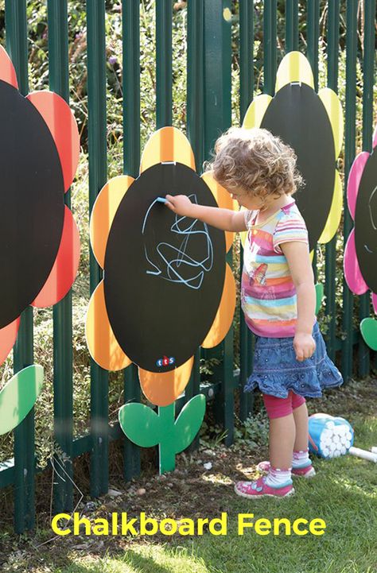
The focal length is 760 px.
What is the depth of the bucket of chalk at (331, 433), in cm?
350.0
